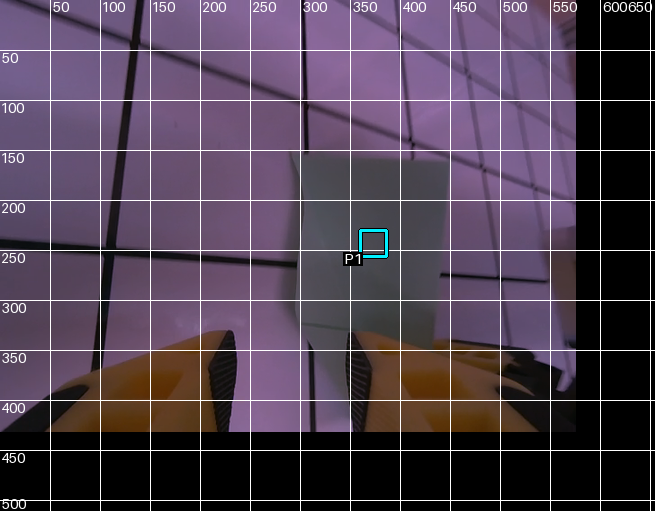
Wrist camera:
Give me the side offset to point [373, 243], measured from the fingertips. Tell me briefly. Roughly 5 cm right.
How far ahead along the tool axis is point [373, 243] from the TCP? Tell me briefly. 11 cm forward.
